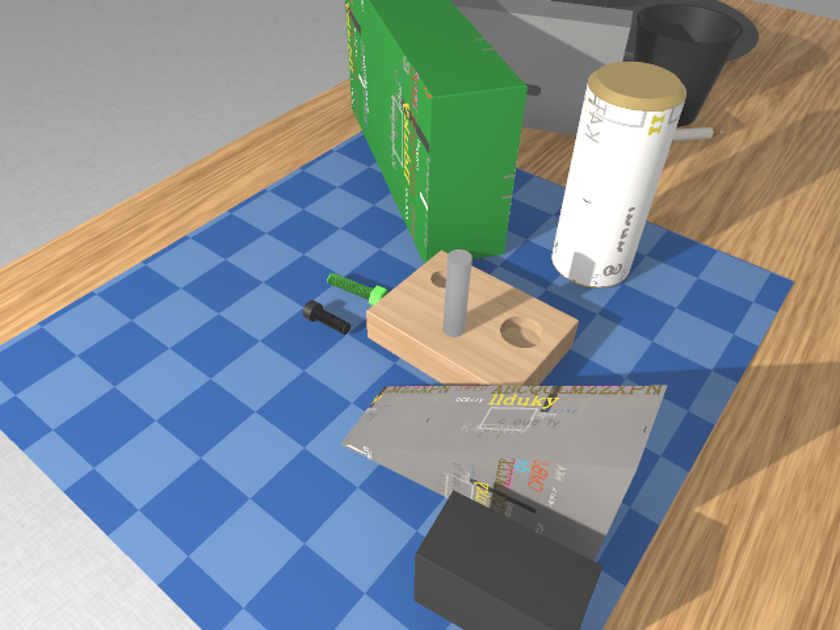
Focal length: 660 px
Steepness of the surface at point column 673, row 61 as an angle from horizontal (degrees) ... 81
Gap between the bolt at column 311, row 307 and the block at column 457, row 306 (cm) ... 1
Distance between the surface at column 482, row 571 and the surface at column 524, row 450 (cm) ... 5
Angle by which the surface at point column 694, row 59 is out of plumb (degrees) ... 9
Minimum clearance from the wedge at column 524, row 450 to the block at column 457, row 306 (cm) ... 1
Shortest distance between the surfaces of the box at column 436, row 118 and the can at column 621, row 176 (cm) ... 3
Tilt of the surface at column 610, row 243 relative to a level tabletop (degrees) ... 90
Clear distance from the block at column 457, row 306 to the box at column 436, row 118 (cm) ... 1
